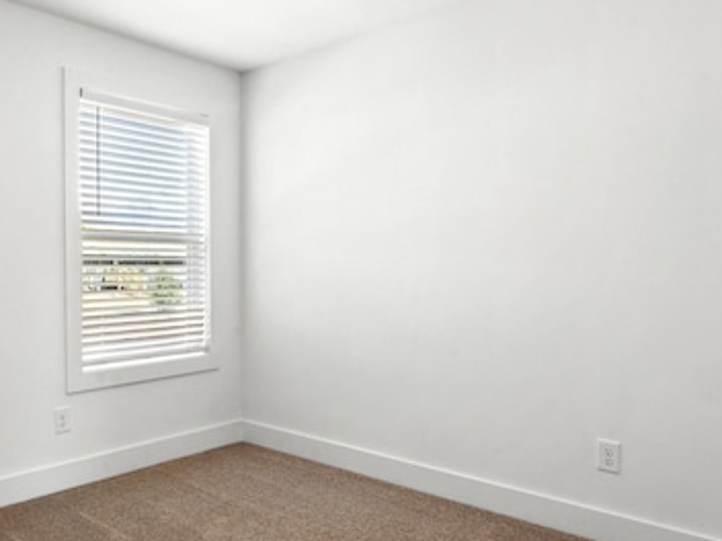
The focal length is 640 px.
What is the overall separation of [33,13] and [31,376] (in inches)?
72.5

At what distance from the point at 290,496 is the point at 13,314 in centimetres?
165

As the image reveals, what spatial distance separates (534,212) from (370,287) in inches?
38.6

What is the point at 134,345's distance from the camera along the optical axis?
11.7ft

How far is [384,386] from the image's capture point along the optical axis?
143 inches

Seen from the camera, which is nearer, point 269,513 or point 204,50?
point 269,513

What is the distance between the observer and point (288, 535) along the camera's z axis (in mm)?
2804

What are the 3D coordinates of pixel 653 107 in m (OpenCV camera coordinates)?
(1.16, -0.67, 2.85)

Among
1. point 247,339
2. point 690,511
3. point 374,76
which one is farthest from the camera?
point 247,339

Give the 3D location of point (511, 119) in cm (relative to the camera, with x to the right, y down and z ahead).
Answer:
(69, -72, 319)

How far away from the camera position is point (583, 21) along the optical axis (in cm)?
299

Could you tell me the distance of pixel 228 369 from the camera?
4.17 metres

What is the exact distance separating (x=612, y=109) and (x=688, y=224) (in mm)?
565

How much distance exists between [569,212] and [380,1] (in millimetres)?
1363

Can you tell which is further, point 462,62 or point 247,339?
point 247,339

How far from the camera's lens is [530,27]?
3124 mm

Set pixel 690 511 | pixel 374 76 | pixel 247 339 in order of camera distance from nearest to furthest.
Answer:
pixel 690 511, pixel 374 76, pixel 247 339

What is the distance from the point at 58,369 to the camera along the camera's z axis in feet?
10.3

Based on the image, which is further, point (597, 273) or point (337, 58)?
point (337, 58)

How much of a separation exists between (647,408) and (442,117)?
1.61 m

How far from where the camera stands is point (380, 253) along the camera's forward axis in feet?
11.9

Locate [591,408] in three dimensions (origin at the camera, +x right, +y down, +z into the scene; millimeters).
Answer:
(959, 586, 3025)

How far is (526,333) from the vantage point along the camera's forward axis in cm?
319
